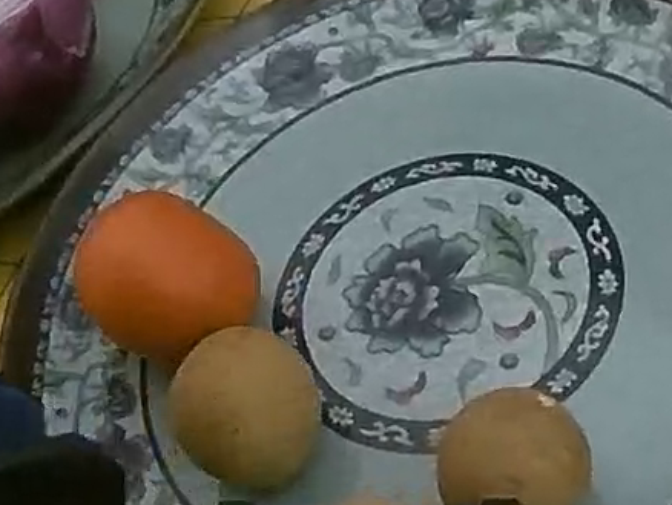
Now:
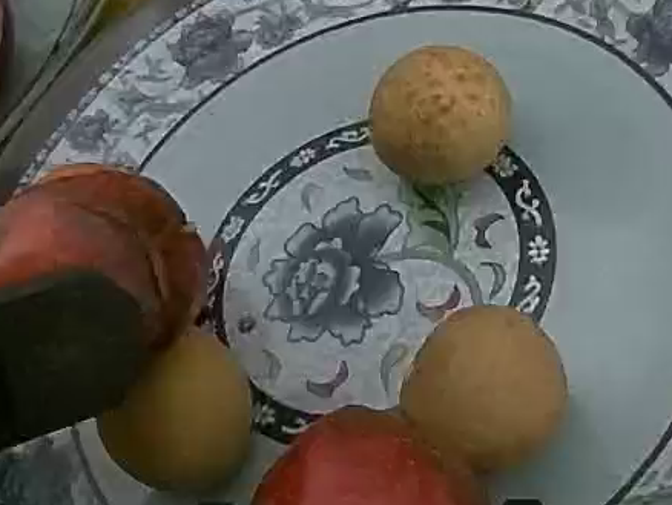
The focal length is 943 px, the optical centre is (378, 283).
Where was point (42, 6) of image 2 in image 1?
[117, 23]
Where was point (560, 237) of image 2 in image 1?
[628, 272]
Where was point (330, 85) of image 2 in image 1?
[411, 120]
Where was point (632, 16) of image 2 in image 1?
out of view
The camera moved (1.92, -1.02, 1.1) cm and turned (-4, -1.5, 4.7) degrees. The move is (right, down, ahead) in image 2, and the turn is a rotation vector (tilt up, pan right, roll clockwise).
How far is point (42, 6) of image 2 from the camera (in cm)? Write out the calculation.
In image 1: (117, 23)
Lens distortion: too large to triangulate
Depth by eye ≈ 25.2 cm
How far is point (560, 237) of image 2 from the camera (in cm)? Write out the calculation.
In image 1: (628, 272)
Lens distortion: too large to triangulate
Depth by eye ≈ 15.7 cm
